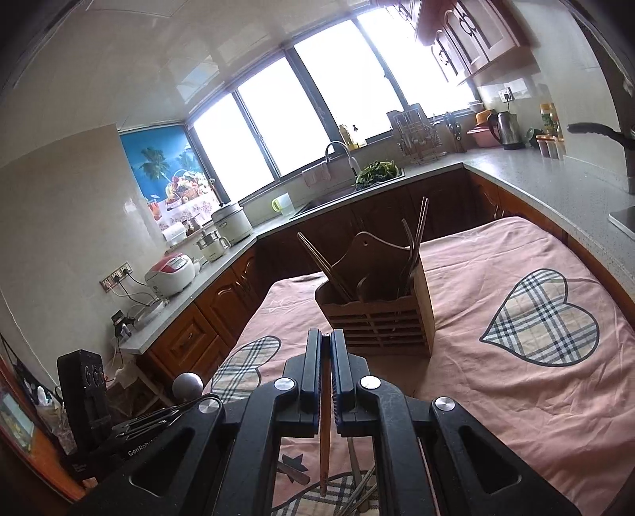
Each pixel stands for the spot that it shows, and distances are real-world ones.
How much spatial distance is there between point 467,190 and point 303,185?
4.284ft

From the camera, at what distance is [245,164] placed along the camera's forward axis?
2.22 metres

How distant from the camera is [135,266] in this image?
4.271 ft

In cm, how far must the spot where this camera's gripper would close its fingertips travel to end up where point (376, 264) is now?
23.6

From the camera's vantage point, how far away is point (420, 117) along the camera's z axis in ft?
4.37

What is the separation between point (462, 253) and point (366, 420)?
0.54 m

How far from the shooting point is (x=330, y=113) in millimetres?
1772

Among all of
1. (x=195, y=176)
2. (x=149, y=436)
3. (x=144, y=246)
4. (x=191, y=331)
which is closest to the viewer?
(x=149, y=436)

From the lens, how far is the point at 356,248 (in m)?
0.35

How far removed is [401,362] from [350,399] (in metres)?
0.30

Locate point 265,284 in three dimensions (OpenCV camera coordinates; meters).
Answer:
(-0.398, 0.086, 1.670)

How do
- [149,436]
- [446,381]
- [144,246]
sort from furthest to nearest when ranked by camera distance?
[144,246] → [446,381] → [149,436]

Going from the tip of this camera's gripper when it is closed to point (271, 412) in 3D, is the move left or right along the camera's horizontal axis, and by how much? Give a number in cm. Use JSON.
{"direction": "left", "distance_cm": 1.7}

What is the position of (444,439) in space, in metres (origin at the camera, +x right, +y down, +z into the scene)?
(0.034, 0.047, 0.050)

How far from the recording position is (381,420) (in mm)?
60

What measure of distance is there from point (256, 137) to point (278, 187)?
59.4 cm

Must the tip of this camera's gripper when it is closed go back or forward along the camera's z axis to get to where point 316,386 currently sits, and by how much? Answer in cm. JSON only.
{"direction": "back", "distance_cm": 4.9}

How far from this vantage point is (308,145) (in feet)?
6.53

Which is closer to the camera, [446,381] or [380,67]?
[446,381]

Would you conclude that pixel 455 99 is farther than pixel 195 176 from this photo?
No

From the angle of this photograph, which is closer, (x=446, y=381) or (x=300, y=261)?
(x=446, y=381)

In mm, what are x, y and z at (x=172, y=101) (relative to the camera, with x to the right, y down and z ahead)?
(-1379, -1561, 1503)

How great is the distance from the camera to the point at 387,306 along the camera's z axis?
304 mm

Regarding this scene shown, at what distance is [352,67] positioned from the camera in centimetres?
151.1

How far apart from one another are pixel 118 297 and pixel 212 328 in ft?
2.31

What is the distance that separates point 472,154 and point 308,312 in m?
1.35

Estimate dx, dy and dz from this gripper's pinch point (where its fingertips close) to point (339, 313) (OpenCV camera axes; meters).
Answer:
(0.023, 0.024, 0.222)
